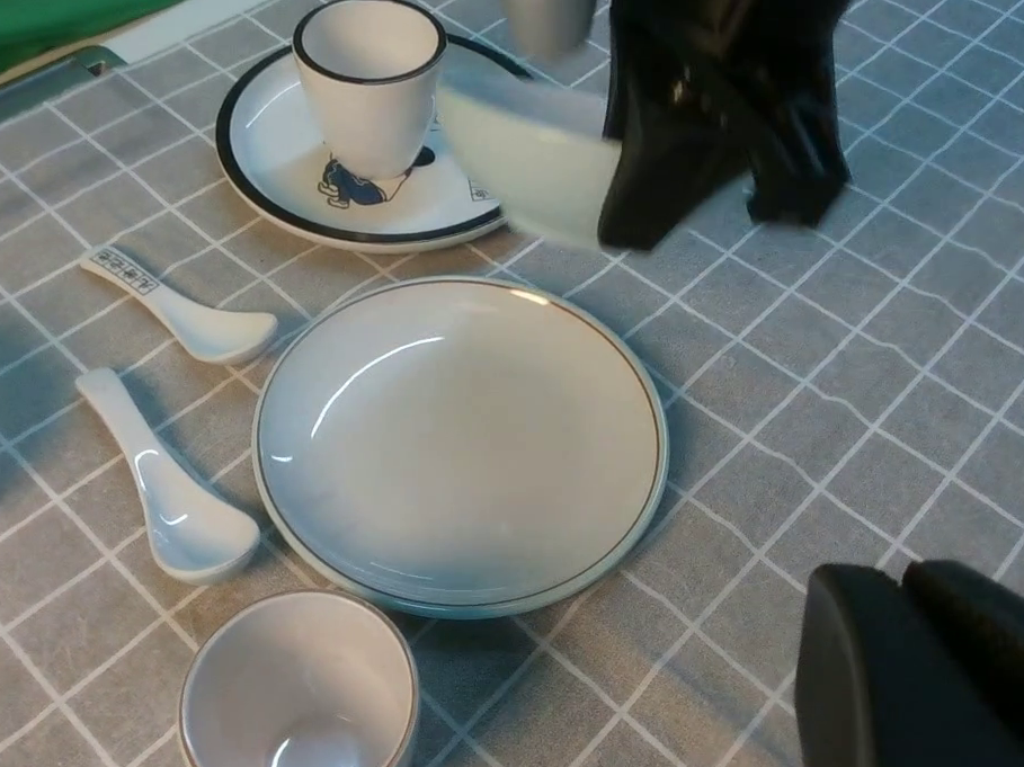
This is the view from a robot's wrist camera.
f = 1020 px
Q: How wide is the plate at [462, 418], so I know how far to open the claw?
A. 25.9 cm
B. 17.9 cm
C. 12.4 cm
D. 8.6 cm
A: B
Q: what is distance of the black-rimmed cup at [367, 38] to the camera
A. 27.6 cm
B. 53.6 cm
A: B
